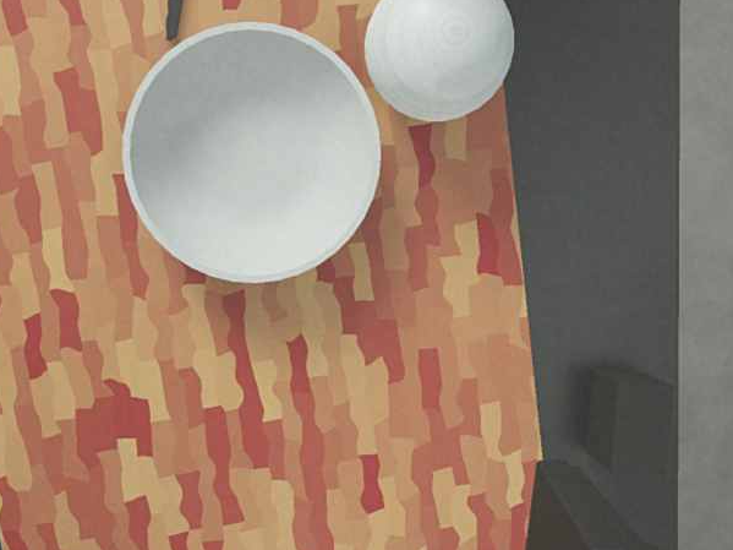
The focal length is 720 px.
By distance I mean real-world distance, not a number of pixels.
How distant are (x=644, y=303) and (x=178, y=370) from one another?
0.720 feet

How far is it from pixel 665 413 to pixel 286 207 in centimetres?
18.9

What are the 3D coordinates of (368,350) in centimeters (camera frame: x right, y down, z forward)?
(0.1, 3.5, 33.7)

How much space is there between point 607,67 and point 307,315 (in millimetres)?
176

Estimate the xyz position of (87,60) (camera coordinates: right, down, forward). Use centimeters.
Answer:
(-12.3, -9.4, 30.8)

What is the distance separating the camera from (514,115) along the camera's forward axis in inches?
13.11

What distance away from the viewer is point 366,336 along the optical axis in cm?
33.6

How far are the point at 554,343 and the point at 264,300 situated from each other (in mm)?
137

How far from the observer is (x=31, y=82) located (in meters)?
0.31

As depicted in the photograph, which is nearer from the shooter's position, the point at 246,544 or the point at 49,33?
the point at 49,33

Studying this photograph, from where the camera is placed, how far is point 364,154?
30.7 centimetres

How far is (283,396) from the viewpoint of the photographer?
33.5cm

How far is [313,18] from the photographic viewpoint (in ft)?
1.04

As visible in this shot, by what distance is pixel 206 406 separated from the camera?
331 millimetres

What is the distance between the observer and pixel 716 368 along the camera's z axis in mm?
1332

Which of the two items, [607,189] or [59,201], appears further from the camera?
[607,189]
